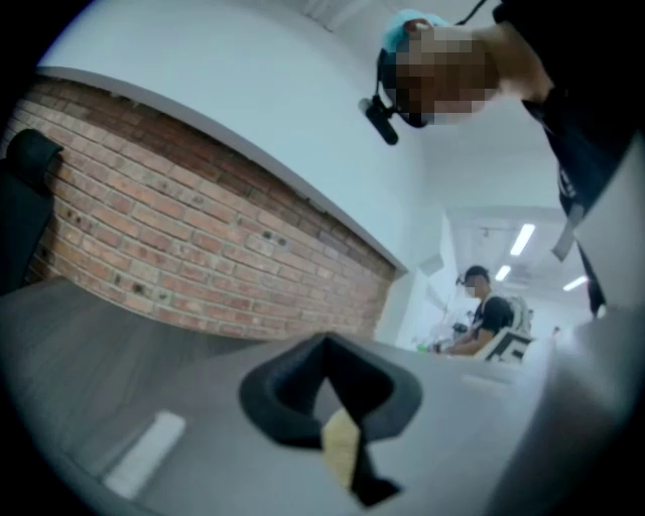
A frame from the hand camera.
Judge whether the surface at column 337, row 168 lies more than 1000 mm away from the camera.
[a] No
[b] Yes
a
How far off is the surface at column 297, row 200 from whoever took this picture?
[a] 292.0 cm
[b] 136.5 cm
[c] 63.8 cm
c
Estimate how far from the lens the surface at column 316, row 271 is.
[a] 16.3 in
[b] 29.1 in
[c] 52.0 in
b
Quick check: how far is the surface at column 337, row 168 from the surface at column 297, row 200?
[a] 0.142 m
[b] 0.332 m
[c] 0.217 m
c
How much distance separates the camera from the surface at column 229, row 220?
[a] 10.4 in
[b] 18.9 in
b
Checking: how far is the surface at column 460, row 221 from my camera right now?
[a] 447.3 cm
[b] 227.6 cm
b
